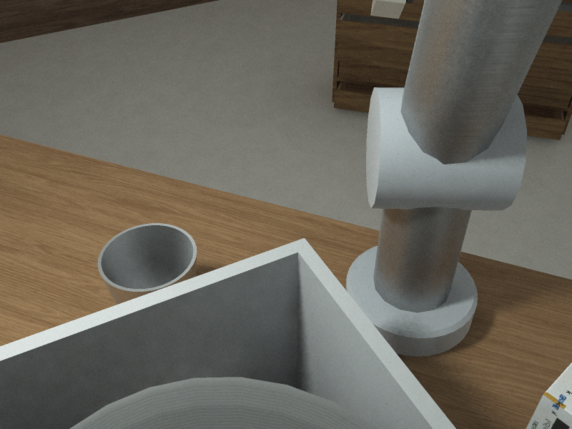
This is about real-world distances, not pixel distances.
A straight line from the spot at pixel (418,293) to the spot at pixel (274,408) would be thirty centimetres long.
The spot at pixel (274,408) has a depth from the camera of twenty-five centimetres.
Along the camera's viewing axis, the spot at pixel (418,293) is fifty-two centimetres out.
